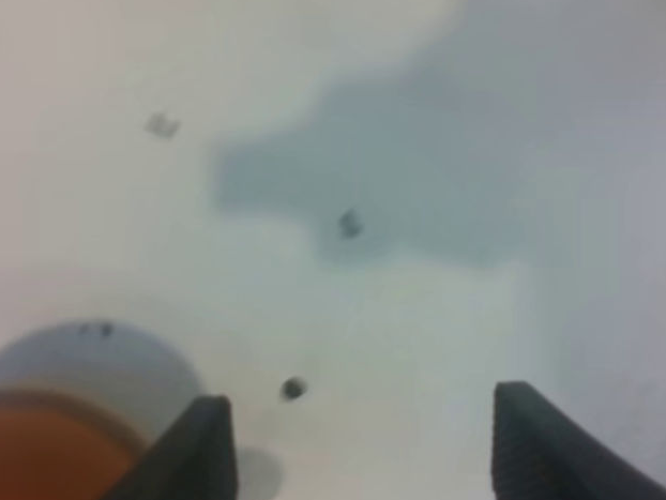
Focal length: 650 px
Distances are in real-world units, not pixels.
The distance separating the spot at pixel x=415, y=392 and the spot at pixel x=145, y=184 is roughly 11.8 centimeters.
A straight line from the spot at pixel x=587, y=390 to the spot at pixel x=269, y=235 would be 13.1 centimeters long.
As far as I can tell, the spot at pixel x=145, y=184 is 21.2 centimeters from the camera.
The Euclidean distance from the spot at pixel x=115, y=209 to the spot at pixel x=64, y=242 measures 1.9 centimeters.
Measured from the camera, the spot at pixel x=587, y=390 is 24.3 centimeters away.
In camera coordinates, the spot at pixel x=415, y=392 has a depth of 23.4 centimeters.
